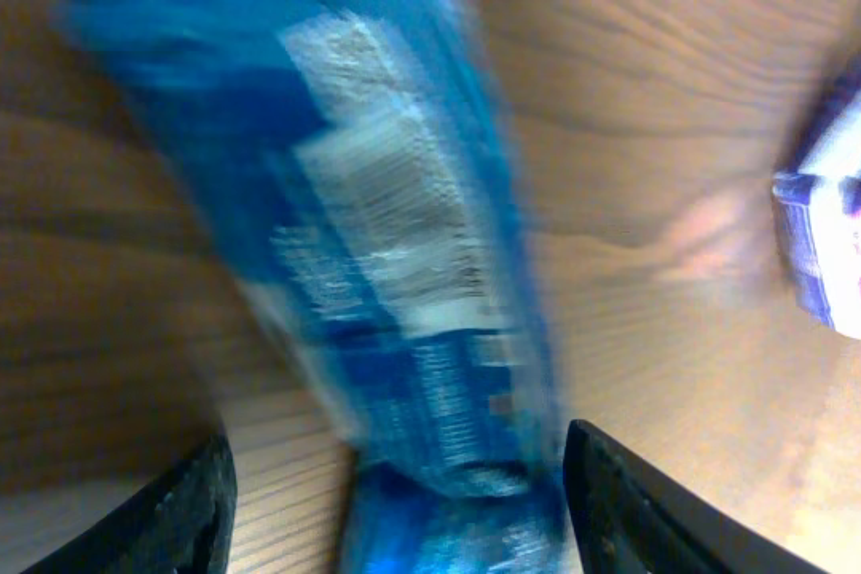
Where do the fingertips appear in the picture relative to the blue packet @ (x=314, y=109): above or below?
below

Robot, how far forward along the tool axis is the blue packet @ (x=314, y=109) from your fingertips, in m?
~0.007 meters

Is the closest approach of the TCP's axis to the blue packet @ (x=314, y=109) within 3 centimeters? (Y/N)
N

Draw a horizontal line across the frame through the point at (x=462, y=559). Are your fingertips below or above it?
above

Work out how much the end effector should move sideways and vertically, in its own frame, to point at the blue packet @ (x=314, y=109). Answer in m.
left: 0.010 meters, then up: 0.063 meters

